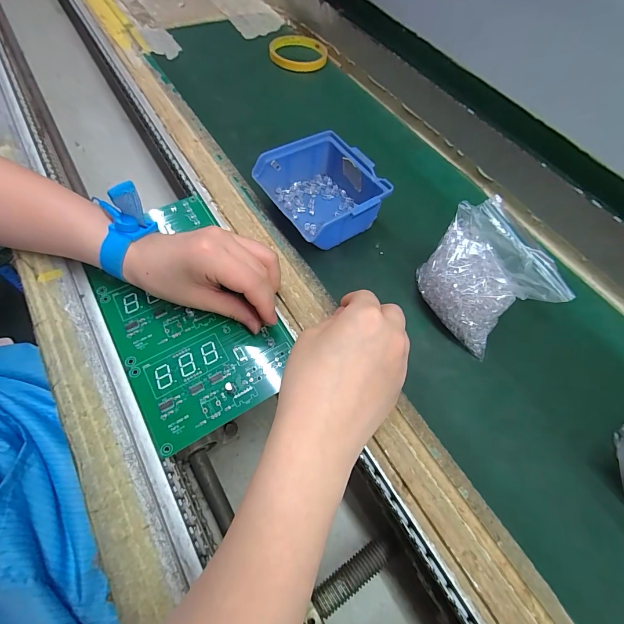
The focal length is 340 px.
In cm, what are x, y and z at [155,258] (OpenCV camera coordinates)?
(-11.7, -4.0, 25.3)

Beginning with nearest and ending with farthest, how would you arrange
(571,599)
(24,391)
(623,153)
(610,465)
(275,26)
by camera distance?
(571,599) < (610,465) < (24,391) < (275,26) < (623,153)

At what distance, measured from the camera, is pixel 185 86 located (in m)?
0.437

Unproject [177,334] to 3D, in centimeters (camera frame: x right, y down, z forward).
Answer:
(-11.3, 1.9, 28.2)

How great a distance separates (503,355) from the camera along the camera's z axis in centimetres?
28.0

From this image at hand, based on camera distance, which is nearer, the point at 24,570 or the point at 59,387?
the point at 59,387

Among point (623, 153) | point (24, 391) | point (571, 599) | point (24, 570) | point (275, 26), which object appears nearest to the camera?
point (571, 599)

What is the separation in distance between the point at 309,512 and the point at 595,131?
2.423 meters

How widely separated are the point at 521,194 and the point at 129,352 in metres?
0.402

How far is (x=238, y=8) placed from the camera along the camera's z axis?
56.8 cm

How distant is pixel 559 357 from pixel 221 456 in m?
0.322

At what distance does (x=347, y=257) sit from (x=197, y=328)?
0.152 m

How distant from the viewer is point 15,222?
27.5 centimetres

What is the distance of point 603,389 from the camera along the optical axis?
0.880 feet

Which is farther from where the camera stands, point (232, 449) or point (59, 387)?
point (232, 449)

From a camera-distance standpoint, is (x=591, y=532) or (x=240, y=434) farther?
(x=240, y=434)

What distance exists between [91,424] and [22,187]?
0.200 metres

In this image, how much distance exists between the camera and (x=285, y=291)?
0.297 metres

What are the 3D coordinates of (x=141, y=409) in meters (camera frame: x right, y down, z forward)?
(-0.127, 0.072, 0.251)

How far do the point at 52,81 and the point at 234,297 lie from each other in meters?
0.659

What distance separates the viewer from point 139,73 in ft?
1.444

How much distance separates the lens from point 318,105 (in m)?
0.467

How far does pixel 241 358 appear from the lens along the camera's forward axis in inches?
10.87
